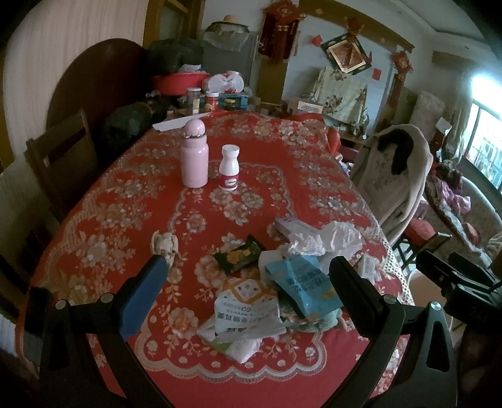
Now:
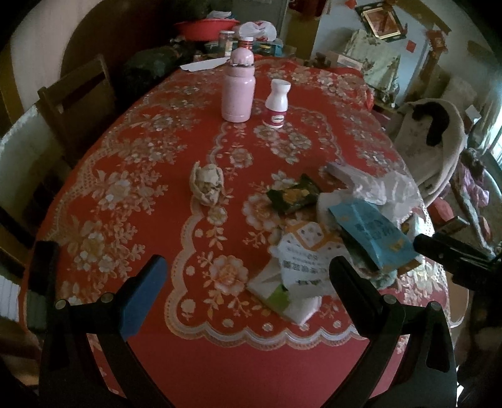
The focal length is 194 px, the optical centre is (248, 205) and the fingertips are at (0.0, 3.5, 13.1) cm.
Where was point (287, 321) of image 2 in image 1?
[232, 360]
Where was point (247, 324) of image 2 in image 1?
[198, 362]
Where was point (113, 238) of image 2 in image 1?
[94, 291]
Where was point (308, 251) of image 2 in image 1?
[242, 304]
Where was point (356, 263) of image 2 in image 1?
[289, 312]
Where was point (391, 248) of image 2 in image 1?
[323, 296]
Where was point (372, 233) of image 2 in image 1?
[304, 285]
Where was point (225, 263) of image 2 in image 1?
[180, 314]
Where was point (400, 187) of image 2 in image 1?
[339, 236]
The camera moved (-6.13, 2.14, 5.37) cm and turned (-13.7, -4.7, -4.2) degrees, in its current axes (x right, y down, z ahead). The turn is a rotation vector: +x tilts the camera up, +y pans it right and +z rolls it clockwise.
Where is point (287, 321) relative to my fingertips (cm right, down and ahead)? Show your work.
Match in image 1: (232, 360)
Lens distortion: too large to triangulate
Depth by eye ≈ 19.1 cm
Right of the camera ≈ 4.6 cm
Down from the camera ≈ 13.5 cm
From the fingertips = (right, down, depth) - fingertips = (4.6, 13.5, 19.1) - (0.0, 3.5, 13.1) = (4.6, 10.0, 6.0) cm
Between the fingers? no
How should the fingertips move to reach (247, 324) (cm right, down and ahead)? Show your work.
Match in image 1: (198, 362)
Lens distortion: too large to triangulate
Depth by eye ≈ 18.6 cm
Right of the camera ≈ -0.2 cm
Down from the camera ≈ 13.3 cm
From the fingertips = (right, down, depth) - fingertips = (-0.2, 13.3, 18.6) - (0.0, 3.5, 13.1) = (-0.2, 9.8, 5.5) cm
Between the fingers? no
